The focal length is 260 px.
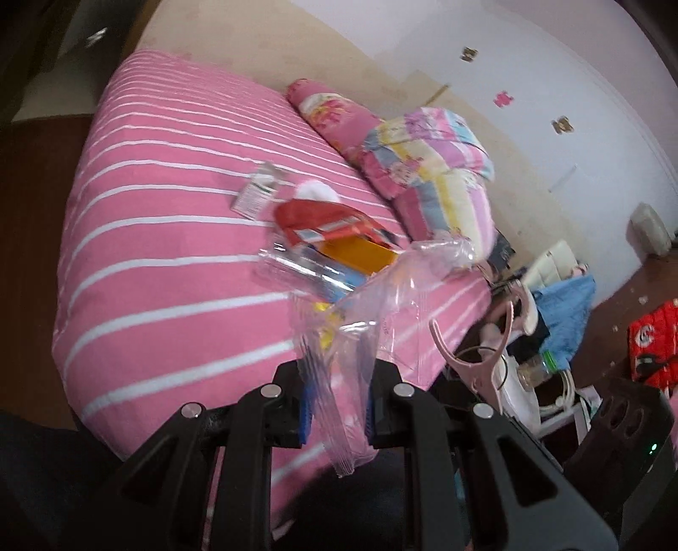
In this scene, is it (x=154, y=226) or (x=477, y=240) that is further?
(x=477, y=240)

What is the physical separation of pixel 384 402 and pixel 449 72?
8.496ft

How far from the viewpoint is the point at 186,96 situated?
1.676 ft

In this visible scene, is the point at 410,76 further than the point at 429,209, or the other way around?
the point at 410,76

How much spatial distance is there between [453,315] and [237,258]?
0.627 m

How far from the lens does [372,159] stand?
0.843 m

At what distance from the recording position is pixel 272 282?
0.347 metres

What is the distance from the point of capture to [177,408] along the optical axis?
17.7 centimetres

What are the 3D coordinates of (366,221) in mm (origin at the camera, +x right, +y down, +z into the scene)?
(40, -74, 346)

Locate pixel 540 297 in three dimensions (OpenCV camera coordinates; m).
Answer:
(0.996, 0.103, 0.989)

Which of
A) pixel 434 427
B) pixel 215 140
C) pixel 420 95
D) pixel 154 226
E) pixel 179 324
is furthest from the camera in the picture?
pixel 420 95

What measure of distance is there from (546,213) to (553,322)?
0.885 m

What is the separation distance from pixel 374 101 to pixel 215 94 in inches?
71.82

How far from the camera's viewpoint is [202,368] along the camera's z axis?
0.214 metres

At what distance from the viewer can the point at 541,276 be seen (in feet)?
3.517

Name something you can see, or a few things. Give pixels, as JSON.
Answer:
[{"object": "red package", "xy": [654, 338]}, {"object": "clear plastic bag", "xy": [373, 314]}]

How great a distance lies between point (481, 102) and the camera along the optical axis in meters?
1.538

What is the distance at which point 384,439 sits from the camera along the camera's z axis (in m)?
0.068
